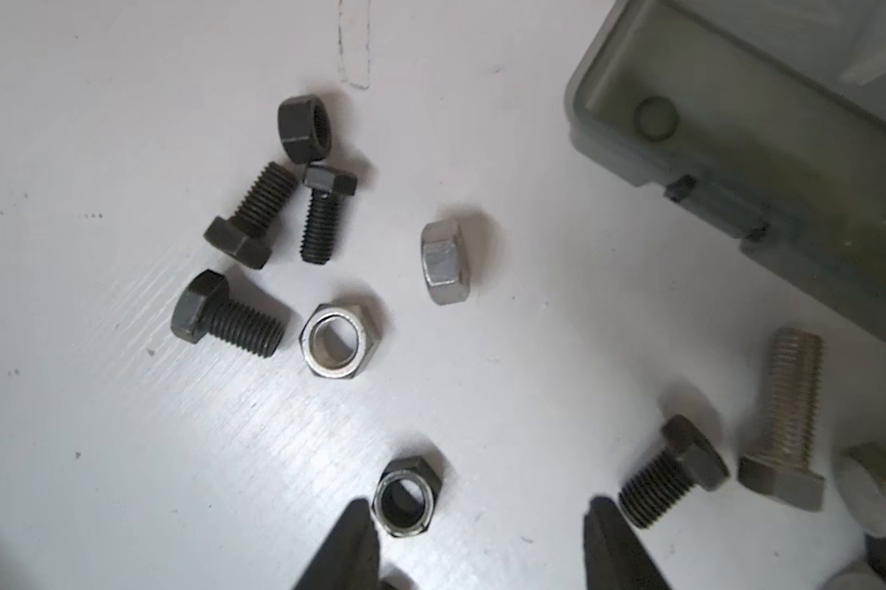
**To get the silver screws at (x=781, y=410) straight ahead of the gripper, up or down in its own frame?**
down

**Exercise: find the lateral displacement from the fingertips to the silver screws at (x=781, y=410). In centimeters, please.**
10.0cm to the right

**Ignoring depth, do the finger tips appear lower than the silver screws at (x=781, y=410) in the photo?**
yes

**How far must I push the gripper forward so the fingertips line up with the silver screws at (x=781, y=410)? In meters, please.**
0.072m

